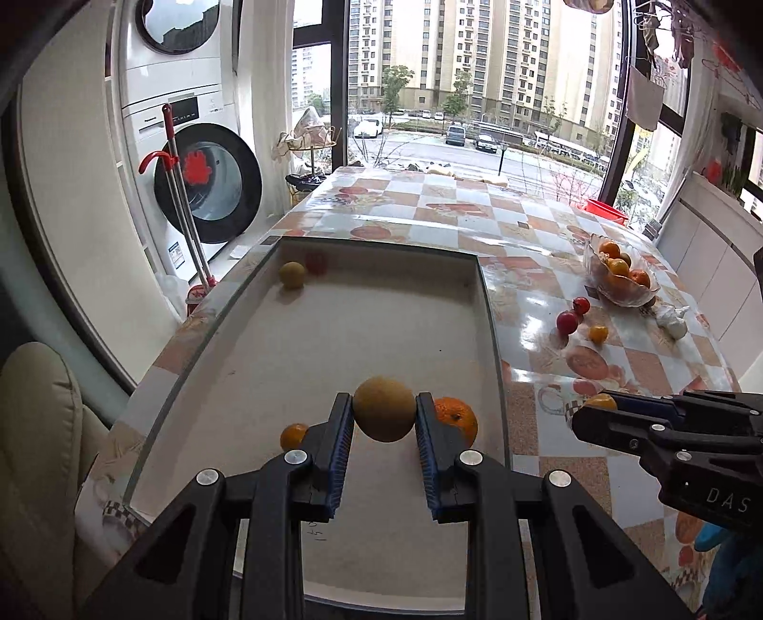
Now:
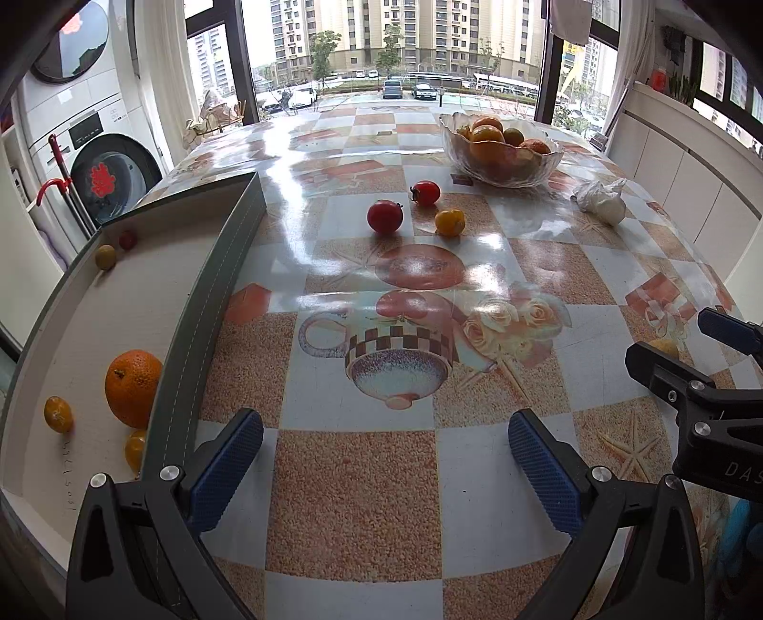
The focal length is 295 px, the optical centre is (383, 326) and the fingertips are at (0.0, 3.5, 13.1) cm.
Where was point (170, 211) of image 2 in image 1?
[378, 256]
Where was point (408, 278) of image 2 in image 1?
[584, 370]
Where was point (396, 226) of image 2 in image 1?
[572, 331]
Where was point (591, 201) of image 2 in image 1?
[666, 320]
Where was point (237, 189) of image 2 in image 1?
[455, 264]
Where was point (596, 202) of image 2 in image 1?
[669, 322]
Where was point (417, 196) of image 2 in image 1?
[576, 307]
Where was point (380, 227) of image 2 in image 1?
[564, 331]
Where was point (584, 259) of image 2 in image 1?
[660, 366]
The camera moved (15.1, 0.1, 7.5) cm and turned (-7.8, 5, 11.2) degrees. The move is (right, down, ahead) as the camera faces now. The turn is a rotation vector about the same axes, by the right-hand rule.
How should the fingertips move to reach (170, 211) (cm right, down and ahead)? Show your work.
In image 1: (378, 256)
Lens distortion: too large to triangulate
Depth by eye ≈ 20.5 cm
Right of the camera ≈ -19.8 cm
Down from the camera ≈ -10.6 cm
Offset = (right, down, depth) − fingertips = (-19.8, -10.6, 20.5) − (0.0, 3.5, 13.1) = (-19.8, -14.1, 7.4) cm
If I closed now, would that point be between the fingertips? no
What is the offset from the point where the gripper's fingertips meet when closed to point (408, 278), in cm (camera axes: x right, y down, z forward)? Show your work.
In image 1: (584, 370)
Lens distortion: too large to triangulate
Depth by eye ≈ 16.5 cm
Right of the camera = (x − centre x) × depth ÷ focal length = (408 − 383) × 16.5 ÷ 295 = 1.4 cm
Down from the camera = (y − centre y) × depth ÷ focal length = (278 − 326) × 16.5 ÷ 295 = -2.7 cm
Offset = (right, down, depth) − fingertips = (1.4, -2.7, 16.5) − (0.0, 3.5, 13.1) = (1.4, -6.2, 3.4) cm
If I closed now, would that point be between the fingertips? no
